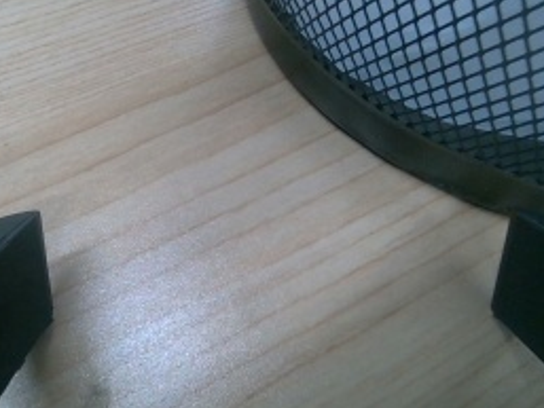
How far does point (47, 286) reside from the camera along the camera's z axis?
101mm

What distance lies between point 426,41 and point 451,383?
10.4cm

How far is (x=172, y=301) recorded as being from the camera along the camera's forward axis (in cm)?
13.8

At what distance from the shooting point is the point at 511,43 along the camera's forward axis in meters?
0.14

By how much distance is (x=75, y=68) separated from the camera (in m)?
0.17

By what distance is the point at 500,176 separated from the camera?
0.506ft

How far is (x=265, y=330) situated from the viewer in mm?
139

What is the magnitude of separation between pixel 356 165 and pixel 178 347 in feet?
0.29

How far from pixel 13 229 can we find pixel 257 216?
0.270ft

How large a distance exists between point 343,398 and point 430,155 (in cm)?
8.3

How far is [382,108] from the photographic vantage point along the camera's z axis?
0.16 metres

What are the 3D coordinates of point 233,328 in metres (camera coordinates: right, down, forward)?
(-0.012, 0.037, 0.138)

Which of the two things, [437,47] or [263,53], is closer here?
[437,47]

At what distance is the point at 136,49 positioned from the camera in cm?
17.4

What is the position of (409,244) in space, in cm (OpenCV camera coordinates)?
(4.5, 1.3, 15.8)

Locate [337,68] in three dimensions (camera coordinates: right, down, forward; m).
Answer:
(0.022, -0.047, 0.162)

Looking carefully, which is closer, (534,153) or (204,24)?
(534,153)

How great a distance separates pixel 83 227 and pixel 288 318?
7.1cm

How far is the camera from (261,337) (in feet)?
0.45

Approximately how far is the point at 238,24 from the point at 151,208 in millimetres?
88

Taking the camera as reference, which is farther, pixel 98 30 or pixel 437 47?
pixel 98 30
